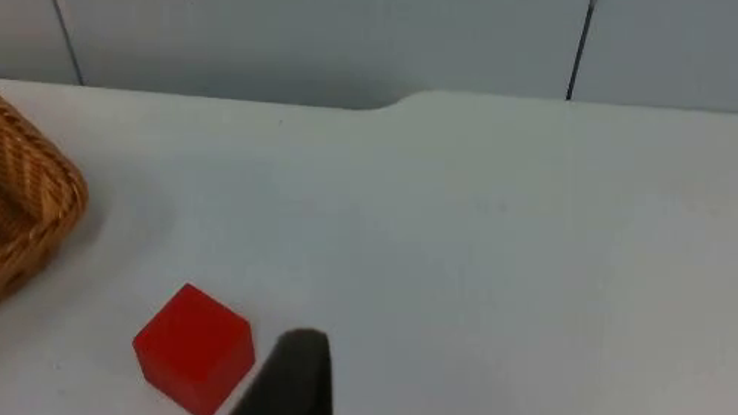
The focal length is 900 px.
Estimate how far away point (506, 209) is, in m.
0.647
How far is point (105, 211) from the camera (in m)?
0.643
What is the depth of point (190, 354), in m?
0.512
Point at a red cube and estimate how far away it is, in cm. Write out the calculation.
Location: (193, 349)
Opposite edges: (162, 391), (228, 308)
Size in the image = √((228 - 162)² + (391 - 308)²) = 106 px
Real size ≈ 6.2 cm
Distance from the camera = focal length × real size / size in the image = 900 × 6.2 / 106 = 52.6 cm
